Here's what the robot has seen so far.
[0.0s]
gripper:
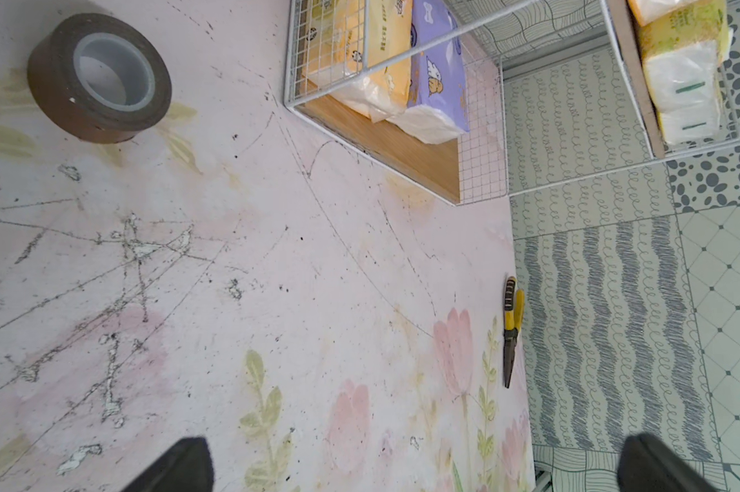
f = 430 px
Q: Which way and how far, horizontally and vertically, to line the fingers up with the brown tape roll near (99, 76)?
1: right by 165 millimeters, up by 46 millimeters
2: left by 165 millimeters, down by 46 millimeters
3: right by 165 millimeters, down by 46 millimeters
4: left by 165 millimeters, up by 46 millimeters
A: 4
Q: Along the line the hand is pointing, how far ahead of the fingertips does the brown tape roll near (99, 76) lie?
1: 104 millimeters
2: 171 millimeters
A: 2
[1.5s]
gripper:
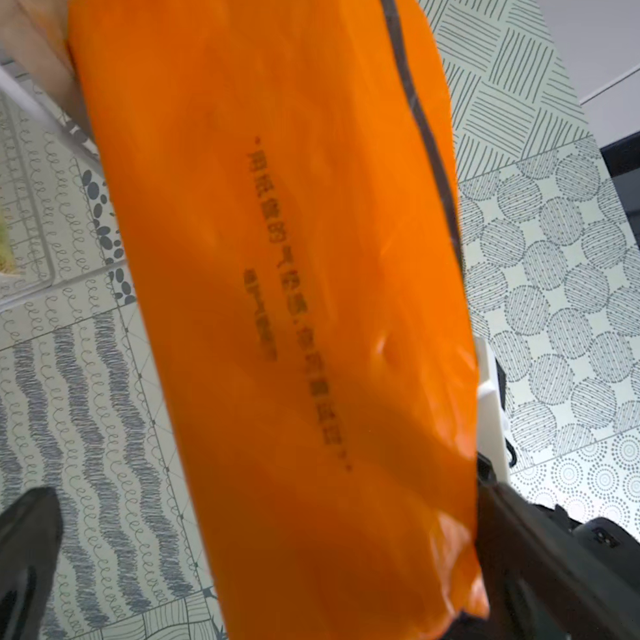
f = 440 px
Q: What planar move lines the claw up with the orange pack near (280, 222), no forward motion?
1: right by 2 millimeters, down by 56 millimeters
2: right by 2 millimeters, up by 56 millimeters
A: 2
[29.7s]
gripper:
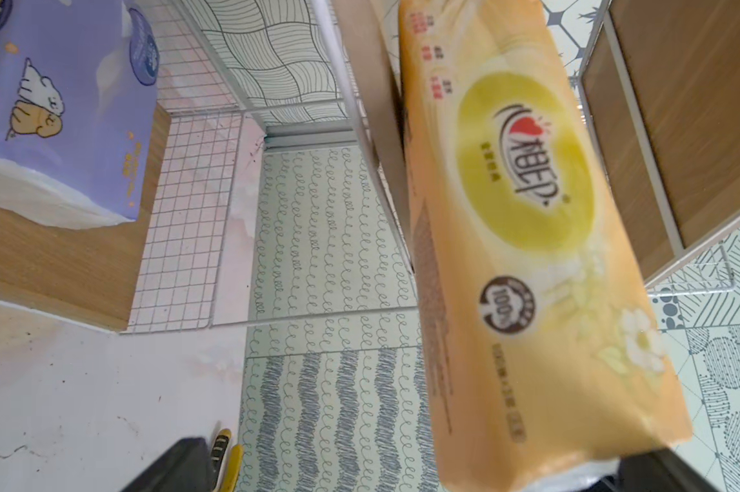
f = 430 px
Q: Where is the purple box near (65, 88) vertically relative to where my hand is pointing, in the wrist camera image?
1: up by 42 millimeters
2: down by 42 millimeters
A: 1
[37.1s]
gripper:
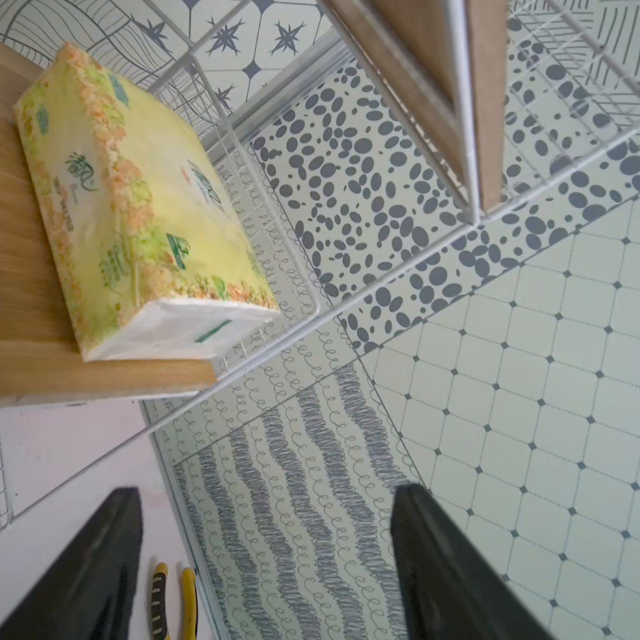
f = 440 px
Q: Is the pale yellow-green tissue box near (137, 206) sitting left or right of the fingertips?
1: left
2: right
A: 1
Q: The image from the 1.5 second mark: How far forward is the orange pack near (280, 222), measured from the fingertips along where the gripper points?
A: 18 millimeters.
